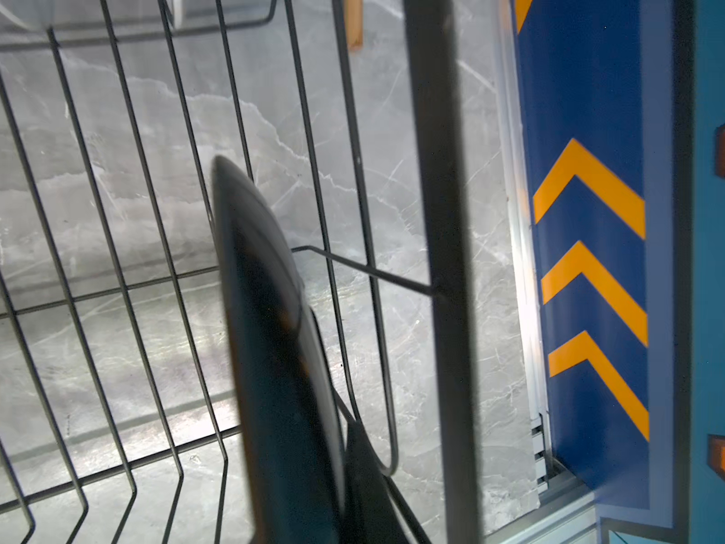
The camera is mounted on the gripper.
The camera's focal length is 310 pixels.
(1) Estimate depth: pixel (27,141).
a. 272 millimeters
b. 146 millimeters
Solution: b
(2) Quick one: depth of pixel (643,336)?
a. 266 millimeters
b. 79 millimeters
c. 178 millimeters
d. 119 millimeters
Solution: a
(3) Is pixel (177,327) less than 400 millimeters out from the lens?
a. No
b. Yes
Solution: b
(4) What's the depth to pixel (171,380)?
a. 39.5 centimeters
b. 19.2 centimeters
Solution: b
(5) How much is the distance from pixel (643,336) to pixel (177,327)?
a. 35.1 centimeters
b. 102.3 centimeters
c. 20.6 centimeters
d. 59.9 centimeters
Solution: a
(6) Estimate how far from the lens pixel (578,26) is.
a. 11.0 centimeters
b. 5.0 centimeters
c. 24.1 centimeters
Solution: c
